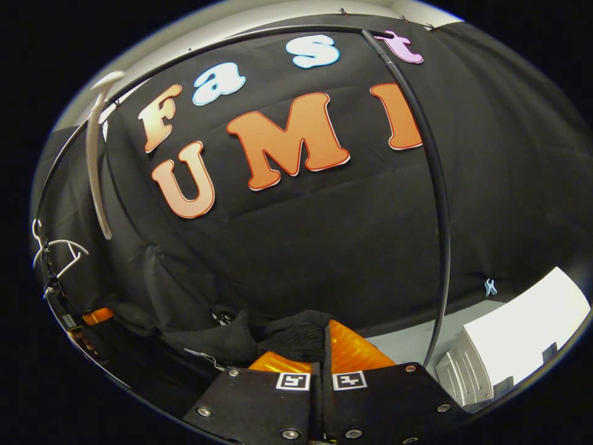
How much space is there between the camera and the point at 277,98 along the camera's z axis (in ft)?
1.955

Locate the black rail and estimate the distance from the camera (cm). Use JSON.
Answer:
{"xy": [441, 204], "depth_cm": 22.2}

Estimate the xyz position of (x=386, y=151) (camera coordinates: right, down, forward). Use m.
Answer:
(0.330, -0.304, 0.635)

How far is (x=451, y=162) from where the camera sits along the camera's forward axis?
1.996ft

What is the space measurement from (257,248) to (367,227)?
48.0 cm

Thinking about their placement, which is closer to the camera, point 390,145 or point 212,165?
point 390,145

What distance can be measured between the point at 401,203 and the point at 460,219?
36.4cm

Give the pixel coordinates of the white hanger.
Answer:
(92, 152)

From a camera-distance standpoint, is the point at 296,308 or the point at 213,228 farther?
the point at 296,308

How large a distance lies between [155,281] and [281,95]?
3.809 feet

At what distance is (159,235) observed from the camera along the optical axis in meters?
0.854

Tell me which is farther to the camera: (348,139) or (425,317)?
(425,317)

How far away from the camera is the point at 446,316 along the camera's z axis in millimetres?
886

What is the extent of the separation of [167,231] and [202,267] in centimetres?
28.7

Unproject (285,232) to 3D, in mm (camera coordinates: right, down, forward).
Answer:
(-47, 44, 797)

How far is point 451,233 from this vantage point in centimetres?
72.9

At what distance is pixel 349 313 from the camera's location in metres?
0.979

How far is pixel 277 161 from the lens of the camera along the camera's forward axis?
0.690m

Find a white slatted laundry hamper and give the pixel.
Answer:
(513, 337)

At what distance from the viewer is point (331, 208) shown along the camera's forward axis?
74.0 centimetres
